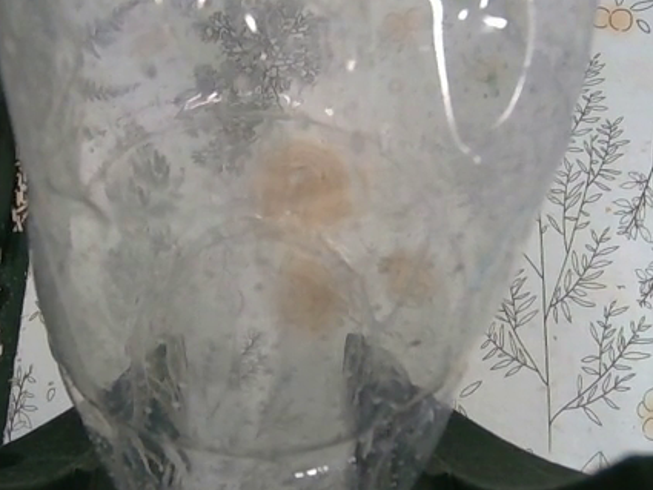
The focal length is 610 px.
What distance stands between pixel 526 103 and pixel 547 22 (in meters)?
0.036

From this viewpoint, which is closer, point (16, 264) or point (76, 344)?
point (76, 344)

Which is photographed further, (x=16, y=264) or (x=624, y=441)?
(x=16, y=264)

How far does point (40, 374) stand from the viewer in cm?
22.6

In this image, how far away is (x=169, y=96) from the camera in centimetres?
24.2

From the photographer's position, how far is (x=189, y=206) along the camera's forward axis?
23.2 cm

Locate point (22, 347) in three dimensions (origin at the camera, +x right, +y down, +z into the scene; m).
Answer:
(-0.121, 0.041, 0.228)

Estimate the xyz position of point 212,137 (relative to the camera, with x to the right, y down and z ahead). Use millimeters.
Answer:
(-45, -42, 239)

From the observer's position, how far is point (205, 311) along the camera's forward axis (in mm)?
225

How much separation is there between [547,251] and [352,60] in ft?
0.348

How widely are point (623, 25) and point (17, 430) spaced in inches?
11.41

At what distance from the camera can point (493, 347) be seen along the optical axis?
231 millimetres

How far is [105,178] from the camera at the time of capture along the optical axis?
235 mm

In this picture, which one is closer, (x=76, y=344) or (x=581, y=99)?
(x=76, y=344)

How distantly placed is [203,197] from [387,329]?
0.285ft

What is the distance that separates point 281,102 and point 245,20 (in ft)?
0.129

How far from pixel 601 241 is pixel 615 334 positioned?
3.5 centimetres

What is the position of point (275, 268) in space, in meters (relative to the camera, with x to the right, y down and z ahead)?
(-0.020, 0.009, 0.228)

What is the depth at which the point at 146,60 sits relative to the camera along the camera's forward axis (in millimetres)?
245

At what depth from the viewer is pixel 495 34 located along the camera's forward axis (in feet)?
0.820

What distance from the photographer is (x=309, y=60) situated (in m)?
0.245
